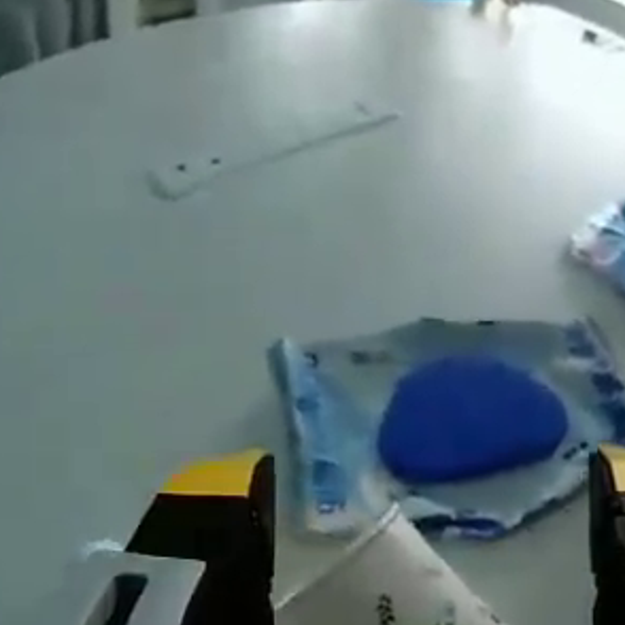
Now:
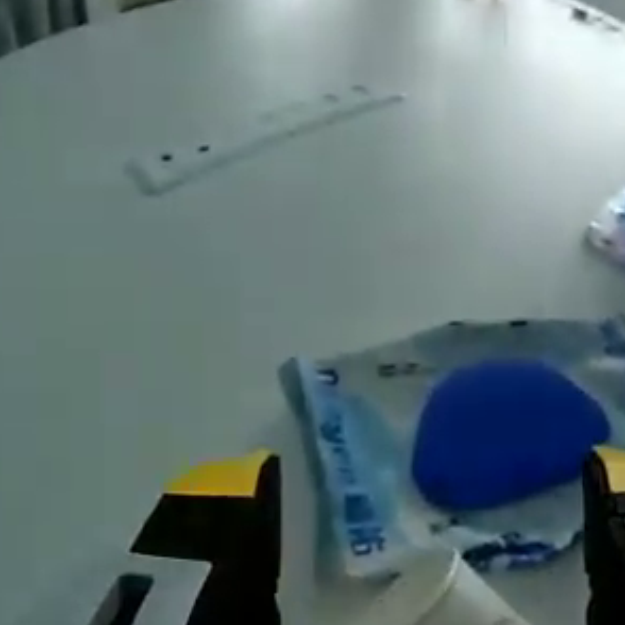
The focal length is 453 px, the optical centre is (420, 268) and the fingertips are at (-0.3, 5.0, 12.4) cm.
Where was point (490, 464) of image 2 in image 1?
[448, 445]
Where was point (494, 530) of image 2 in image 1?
[449, 504]
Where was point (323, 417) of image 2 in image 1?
[301, 393]
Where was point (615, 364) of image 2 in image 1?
[579, 364]
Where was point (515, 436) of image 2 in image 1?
[474, 422]
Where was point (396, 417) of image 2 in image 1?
[366, 399]
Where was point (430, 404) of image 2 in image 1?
[398, 391]
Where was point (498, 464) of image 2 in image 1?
[456, 446]
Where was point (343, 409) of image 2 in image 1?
[320, 388]
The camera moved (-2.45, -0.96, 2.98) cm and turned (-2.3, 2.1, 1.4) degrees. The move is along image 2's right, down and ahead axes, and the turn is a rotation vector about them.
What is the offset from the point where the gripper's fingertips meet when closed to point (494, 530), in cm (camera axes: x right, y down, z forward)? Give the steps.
Match in image 1: (449, 504)
Lens distortion: too large to triangulate
Depth by eye ~ 18.0 cm
Right of the camera ~ 3.3 cm
Down from the camera ~ 11.9 cm
Offset = (right, down, depth) - fingertips = (3.3, 11.9, 18.0) - (-0.3, 5.0, 12.4) = (3.6, 6.9, 5.6) cm
Between the fingers? no
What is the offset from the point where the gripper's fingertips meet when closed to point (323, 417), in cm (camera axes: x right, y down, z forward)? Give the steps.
Match in image 1: (301, 393)
Lens distortion: small
Corrected for the turn = (301, 393) rotated by (2.3, -2.1, -1.4) degrees = (287, 378)
Disparity in y = 378 - 417 = -39 px
Pixels from centre = 378 - 268 = 110 px
Depth = (focal length * move down - pixels from centre * move ahead) / disparity = (453 * (-0.96) - 110 * 2.98) / (-39) = (-434.88 - 327.8) / (-39) = -762.68 / (-39) = 19.6 cm
Right of the camera ~ -4.5 cm
Down from the camera ~ 6.8 cm
Offset = (right, down, depth) - fingertips = (-4.5, 6.8, 19.6) - (-0.3, 5.0, 12.4) = (-4.2, 1.8, 7.2) cm
Between the fingers? no
